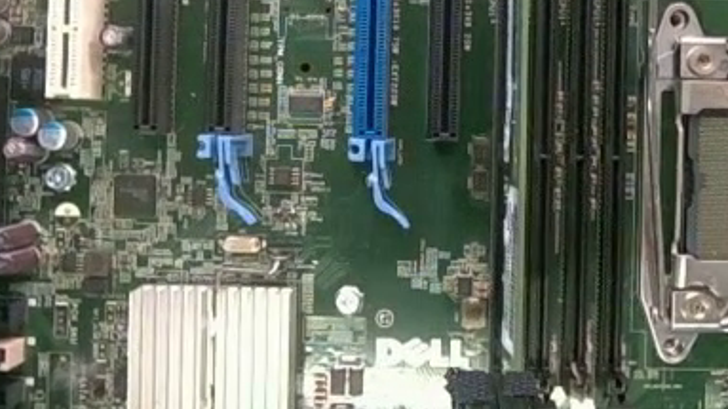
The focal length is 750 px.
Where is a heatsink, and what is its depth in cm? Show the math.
Pixel: (213, 358)
Opposite edges: (128, 367), (295, 367)
Size in pixels = 295 - 128 = 167 px
True size ≈ 4.5 cm
Depth = focal length · true size / size in pixels = 750 · 4.5 / 167 = 20.2 cm
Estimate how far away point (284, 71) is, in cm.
21.4
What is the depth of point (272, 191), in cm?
21.3
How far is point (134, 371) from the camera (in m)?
0.201
